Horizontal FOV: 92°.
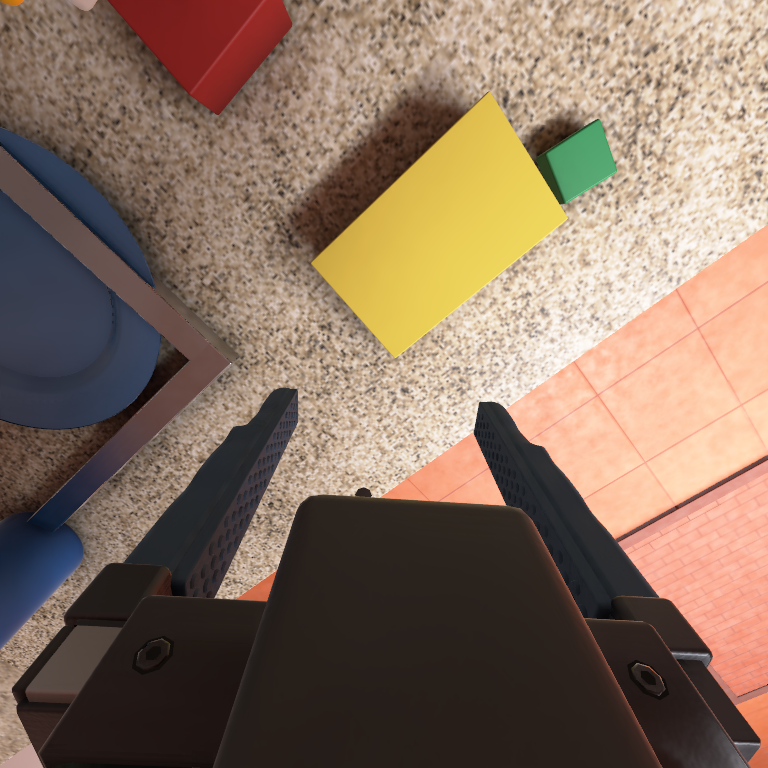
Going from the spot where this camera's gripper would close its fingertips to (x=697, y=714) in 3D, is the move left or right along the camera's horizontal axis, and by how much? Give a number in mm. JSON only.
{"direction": "right", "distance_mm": 39}

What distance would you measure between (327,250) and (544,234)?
0.577 ft

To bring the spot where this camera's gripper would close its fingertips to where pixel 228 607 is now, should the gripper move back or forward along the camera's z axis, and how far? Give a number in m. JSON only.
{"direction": "back", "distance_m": 0.112}

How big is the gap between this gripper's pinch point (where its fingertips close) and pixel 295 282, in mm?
233

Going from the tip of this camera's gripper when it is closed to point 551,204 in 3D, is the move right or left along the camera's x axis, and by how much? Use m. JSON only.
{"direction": "right", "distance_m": 0.129}

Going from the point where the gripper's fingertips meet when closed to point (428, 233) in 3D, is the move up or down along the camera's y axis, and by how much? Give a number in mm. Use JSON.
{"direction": "up", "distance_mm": 134}

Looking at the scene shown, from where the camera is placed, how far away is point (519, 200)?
0.942 ft

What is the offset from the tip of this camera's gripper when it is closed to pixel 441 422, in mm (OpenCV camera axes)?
(62, 30, 241)

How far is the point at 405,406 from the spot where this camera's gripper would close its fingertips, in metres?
0.235

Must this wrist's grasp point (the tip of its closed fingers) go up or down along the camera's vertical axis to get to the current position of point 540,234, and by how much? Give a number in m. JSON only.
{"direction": "up", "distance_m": 0.133}

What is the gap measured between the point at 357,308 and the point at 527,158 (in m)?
0.172

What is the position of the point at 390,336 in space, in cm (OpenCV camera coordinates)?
(0.6, -4.2, 32.8)

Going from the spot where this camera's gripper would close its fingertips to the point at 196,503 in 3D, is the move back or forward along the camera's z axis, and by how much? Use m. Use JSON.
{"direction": "back", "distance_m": 0.078}

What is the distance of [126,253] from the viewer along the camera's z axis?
1.081 feet

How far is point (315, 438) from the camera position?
41.7 centimetres

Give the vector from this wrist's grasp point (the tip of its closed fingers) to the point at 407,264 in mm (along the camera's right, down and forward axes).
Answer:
(18, -112, 137)

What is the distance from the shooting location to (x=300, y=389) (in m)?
0.395

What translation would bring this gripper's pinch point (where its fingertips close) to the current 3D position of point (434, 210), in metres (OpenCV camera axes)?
(0.038, -0.149, 0.122)

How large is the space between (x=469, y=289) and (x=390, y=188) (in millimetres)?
102

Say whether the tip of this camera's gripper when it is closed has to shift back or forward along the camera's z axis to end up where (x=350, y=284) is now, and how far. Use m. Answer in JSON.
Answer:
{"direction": "forward", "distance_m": 0.143}
